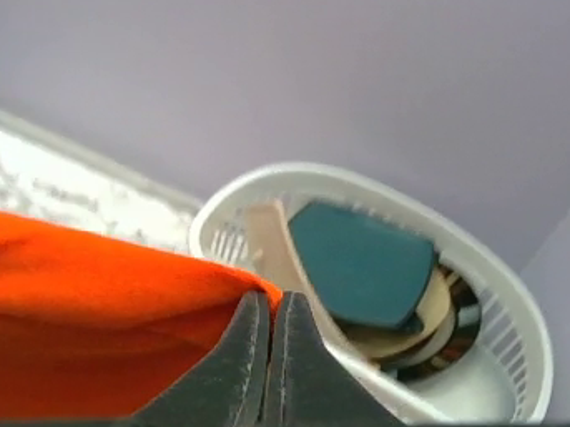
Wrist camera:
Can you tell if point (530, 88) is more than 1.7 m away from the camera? No
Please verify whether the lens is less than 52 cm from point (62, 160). No
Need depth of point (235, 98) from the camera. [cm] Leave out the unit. 88.1
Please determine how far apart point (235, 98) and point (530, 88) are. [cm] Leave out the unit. 37.8
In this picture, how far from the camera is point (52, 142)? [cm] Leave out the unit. 95.3
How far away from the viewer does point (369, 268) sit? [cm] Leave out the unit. 75.3
